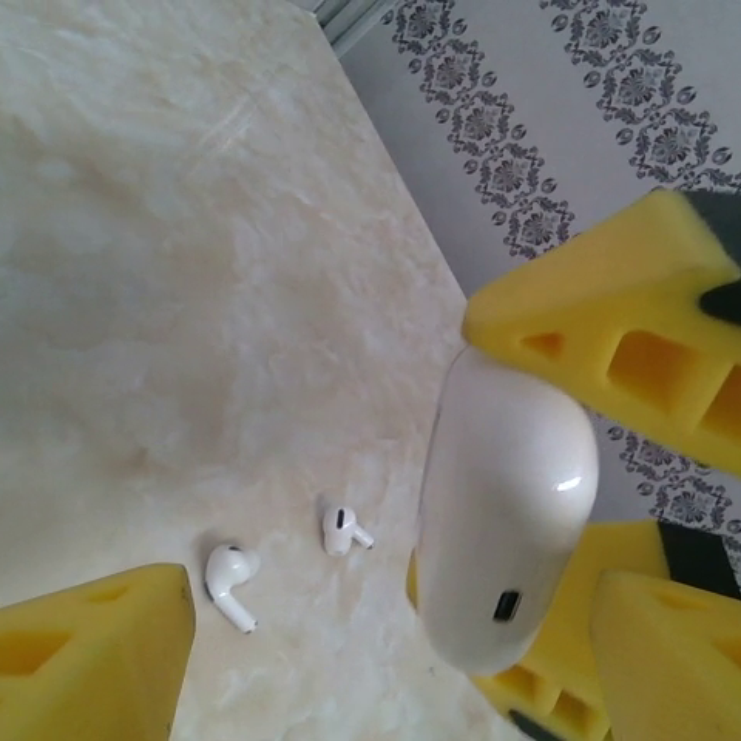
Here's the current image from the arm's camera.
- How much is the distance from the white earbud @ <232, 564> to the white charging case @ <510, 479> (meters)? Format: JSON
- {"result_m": 0.167}
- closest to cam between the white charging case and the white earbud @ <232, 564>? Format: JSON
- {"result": "white charging case"}
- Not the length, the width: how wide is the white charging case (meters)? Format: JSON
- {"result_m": 0.024}
